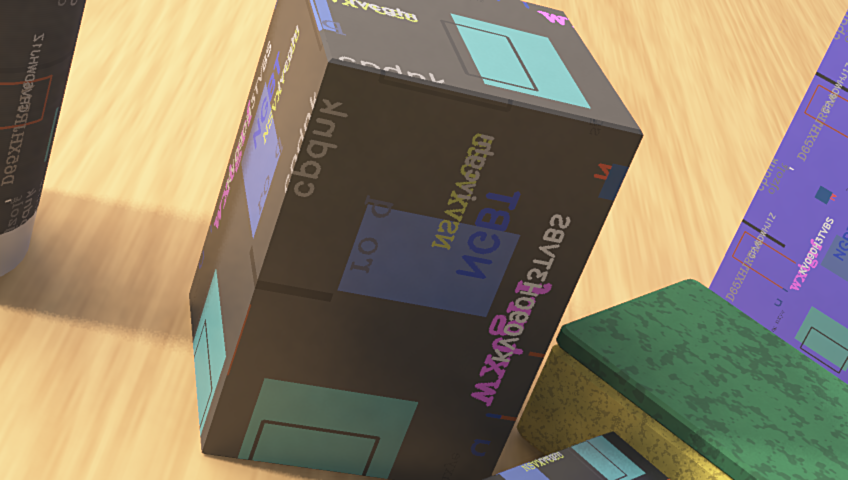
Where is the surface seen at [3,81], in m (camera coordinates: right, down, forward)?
(-0.104, -0.039, 0.357)

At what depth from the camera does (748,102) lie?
0.734 m

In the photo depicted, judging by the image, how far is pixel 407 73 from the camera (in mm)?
315

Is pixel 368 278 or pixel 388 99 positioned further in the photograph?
pixel 368 278

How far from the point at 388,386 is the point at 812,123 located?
0.615 feet

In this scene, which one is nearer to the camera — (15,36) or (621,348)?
(15,36)

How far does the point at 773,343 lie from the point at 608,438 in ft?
0.258

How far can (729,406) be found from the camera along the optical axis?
1.268 ft

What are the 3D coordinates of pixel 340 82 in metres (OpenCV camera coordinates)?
(-0.018, -0.034, 0.311)

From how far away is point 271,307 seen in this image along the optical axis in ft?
1.112

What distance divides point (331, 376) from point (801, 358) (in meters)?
0.151

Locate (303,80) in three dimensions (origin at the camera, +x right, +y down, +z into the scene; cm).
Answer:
(-2.7, -3.6, 32.7)

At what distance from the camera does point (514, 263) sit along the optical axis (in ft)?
1.131

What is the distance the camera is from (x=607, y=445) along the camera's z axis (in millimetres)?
372

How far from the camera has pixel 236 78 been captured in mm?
556

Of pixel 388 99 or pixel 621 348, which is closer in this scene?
pixel 388 99

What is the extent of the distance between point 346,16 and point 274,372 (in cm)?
8.7

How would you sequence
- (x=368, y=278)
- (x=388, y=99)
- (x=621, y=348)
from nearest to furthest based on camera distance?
(x=388, y=99), (x=368, y=278), (x=621, y=348)

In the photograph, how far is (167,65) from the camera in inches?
21.49

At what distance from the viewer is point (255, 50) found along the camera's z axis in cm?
58.5

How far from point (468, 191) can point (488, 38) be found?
43mm

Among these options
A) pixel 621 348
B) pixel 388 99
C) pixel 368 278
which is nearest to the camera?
pixel 388 99

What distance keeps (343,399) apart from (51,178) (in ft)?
0.473
